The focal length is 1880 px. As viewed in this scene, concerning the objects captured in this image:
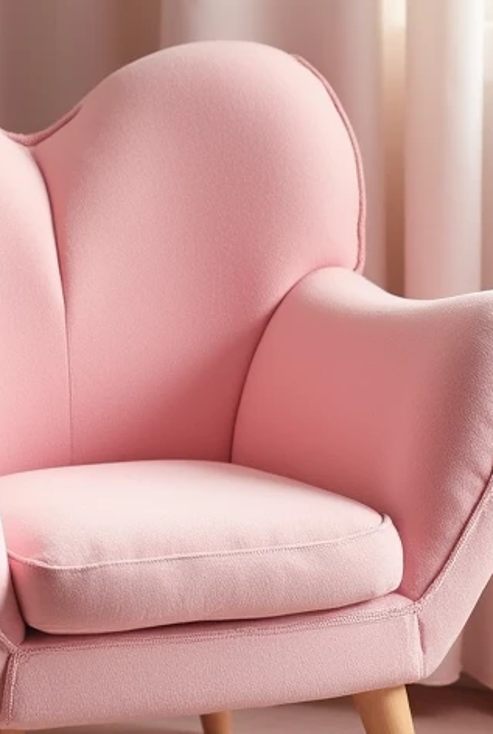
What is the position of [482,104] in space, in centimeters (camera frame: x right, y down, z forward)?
(34, -38, 270)

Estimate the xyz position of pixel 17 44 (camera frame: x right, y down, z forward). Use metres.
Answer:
(-0.35, -0.50, 2.88)

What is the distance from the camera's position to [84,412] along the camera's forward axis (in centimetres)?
242

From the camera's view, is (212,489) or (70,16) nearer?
(212,489)

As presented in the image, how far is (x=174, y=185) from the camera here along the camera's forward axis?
2452 millimetres

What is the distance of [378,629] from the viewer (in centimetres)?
212

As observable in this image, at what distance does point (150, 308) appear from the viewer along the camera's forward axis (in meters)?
2.44

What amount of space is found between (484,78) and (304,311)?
53cm

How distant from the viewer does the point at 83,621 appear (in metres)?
1.95

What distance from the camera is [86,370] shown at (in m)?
2.42

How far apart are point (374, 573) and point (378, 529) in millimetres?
50

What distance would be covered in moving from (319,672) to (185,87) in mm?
814

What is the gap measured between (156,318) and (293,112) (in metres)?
0.33

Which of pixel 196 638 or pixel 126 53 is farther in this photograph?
pixel 126 53

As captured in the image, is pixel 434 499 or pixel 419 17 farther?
pixel 419 17

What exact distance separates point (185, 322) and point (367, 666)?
1.82 feet

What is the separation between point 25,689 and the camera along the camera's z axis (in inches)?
77.8

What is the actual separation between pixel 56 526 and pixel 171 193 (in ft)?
2.01

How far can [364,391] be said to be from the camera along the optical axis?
7.36 ft

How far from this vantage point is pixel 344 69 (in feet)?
8.80

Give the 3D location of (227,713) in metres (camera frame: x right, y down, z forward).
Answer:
(-0.03, 0.48, 2.64)
